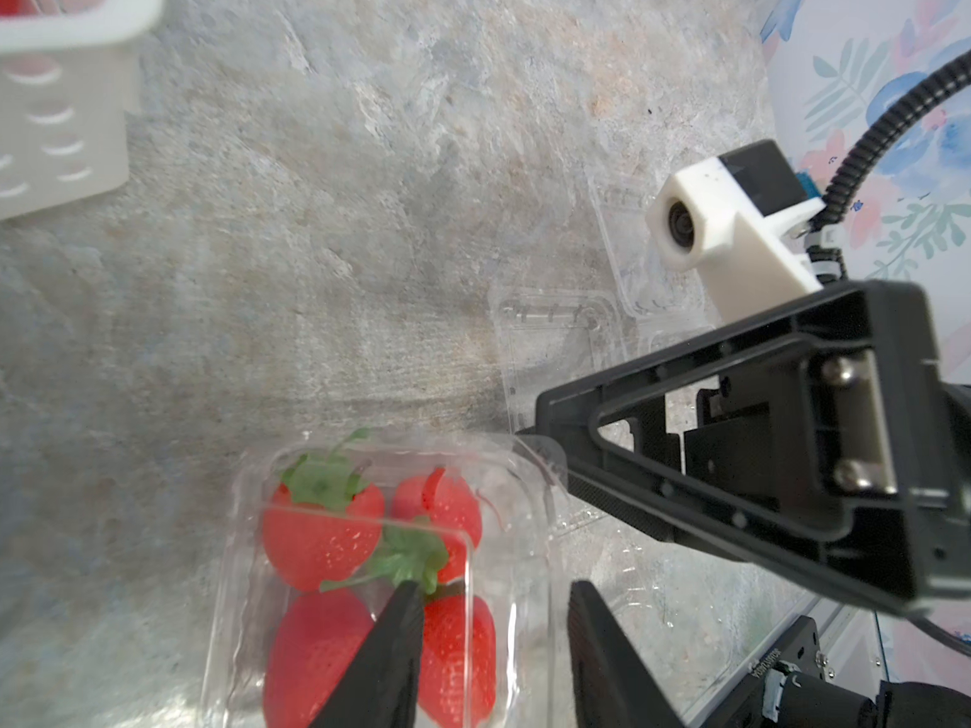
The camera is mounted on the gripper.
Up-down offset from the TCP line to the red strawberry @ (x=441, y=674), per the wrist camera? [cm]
3.0 cm down

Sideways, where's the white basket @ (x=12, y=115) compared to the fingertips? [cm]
10.6 cm to the left

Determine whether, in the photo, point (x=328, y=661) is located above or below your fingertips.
below

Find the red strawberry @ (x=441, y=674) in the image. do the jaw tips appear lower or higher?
higher

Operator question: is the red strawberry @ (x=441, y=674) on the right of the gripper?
no

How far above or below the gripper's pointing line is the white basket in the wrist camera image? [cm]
9.1 cm up

